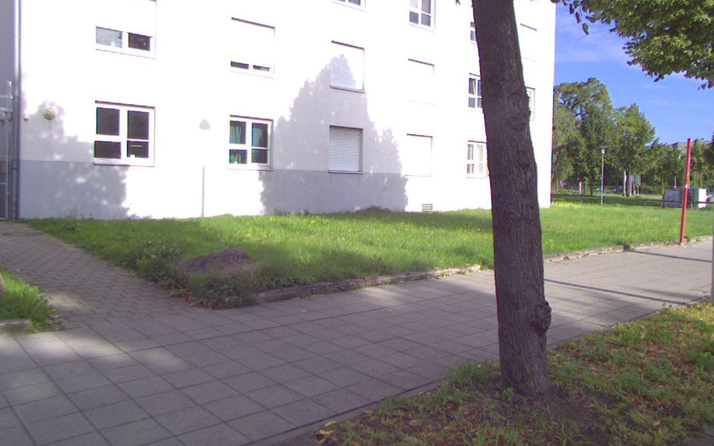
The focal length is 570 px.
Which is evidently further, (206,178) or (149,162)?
(206,178)

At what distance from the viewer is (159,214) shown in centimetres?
1469

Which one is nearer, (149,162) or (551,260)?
(551,260)

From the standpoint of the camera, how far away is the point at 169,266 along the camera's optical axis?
7092mm

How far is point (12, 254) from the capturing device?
27.3 feet

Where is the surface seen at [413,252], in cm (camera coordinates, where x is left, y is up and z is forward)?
(-94, -47, 967)

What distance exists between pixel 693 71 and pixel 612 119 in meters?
51.3

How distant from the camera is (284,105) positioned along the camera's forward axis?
17.2 metres

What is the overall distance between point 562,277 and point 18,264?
7.71m

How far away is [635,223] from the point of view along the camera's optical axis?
58.5 feet

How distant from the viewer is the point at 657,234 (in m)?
14.2

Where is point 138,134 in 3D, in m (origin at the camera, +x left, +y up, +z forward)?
(6.92, 2.70, 17.58)

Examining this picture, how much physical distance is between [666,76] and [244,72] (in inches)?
416

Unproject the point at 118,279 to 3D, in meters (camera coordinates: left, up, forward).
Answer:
(2.99, -0.68, 7.04)

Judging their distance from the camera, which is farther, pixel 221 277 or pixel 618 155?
pixel 618 155

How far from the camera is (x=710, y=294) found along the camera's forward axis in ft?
26.0

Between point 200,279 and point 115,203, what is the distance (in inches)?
339

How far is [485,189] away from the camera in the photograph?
80.6ft

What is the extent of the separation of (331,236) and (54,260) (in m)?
5.35

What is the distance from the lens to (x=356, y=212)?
18.2 meters

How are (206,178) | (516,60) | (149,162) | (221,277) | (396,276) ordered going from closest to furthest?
(516,60) → (221,277) → (396,276) → (149,162) → (206,178)

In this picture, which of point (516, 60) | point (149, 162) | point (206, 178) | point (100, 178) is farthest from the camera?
point (206, 178)

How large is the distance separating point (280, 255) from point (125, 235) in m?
3.57
